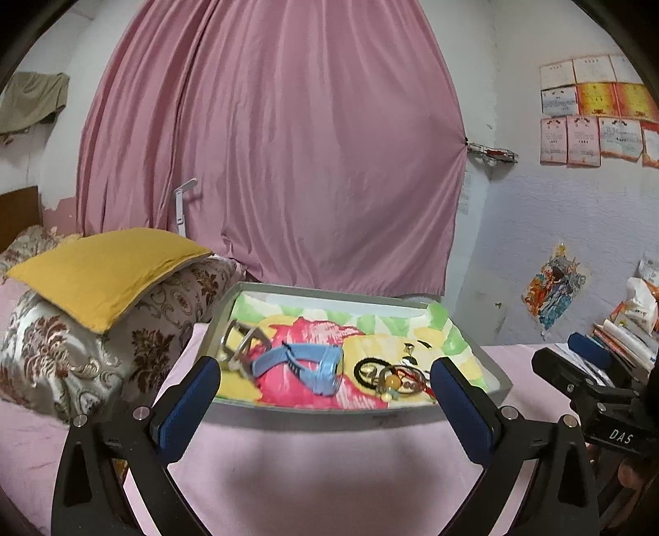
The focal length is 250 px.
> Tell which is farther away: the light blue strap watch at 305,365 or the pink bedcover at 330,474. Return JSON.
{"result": "light blue strap watch"}
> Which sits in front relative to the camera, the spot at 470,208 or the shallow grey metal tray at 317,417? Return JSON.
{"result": "shallow grey metal tray at 317,417"}
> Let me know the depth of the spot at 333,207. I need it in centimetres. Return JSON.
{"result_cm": 124.2}
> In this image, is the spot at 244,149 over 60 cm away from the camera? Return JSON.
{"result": true}
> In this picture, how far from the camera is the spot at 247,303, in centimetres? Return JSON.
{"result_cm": 37.4}
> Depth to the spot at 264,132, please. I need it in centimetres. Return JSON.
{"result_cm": 108.1}
